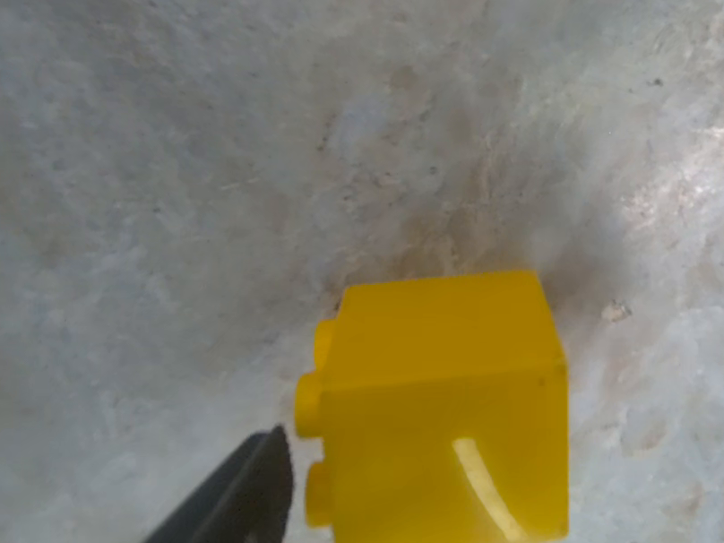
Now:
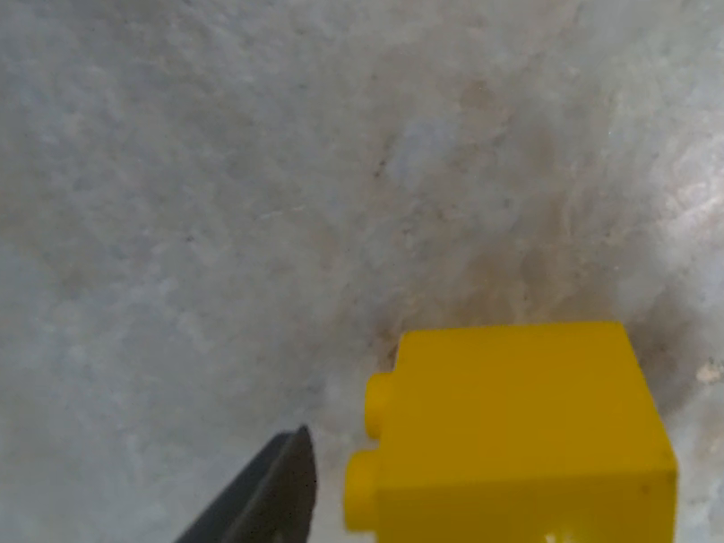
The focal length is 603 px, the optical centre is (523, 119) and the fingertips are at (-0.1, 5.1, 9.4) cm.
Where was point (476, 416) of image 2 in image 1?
[406, 340]
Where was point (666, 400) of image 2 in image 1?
[576, 338]
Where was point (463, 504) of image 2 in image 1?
[393, 405]
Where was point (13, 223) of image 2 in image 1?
out of view
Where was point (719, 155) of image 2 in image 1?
[609, 124]
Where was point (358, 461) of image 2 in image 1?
[306, 380]
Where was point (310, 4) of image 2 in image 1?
[259, 5]
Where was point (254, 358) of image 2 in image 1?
[215, 315]
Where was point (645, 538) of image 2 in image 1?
[543, 428]
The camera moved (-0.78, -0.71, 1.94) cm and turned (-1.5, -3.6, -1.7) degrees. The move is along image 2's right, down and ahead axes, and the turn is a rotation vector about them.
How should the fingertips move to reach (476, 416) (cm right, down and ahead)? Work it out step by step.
Match in image 1: (406, 340)
Lens distortion: small
With the camera's turn undone = (406, 340) rotated by (1.5, 3.6, 1.7) degrees = (440, 317)
Shift in y = 317 - 416 = -99 px
Pixels from centre = 317 - 119 = 198 px
Depth = (focal length * move down - pixels from centre * move ahead) / shift = (603 * (-0.71) - 198 * 1.94) / (-99) = (-428.13 - 384.12) / (-99) = -812.25 / (-99) = 8.2 cm
Right of the camera: about -0.6 cm
Down from the camera: about 3.8 cm
From the fingertips = (right, down, depth) - fingertips = (-0.6, 3.8, 8.2) - (-0.1, 5.1, 9.4) = (-0.5, -1.3, -1.2) cm
Between the fingers? maybe
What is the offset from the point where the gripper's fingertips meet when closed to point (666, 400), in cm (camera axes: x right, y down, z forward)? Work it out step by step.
Match in image 1: (576, 338)
Lens distortion: small
With the camera's turn undone = (576, 338) rotated by (1.5, 3.6, 1.7) degrees = (607, 324)
Shift in y = 324 - 400 = -76 px
Pixels from centre = 324 - 119 = 205 px
Depth = (focal length * move down - pixels from centre * move ahead) / shift = (603 * (-0.71) - 205 * 1.94) / (-76) = (-428.13 - 397.7) / (-76) = -825.83 / (-76) = 10.9 cm
Right of the camera: about 2.6 cm
Down from the camera: about 4.8 cm
From the fingertips = (right, down, depth) - fingertips = (2.6, 4.8, 10.9) - (-0.1, 5.1, 9.4) = (2.7, -0.3, 1.5) cm
Between the fingers? maybe
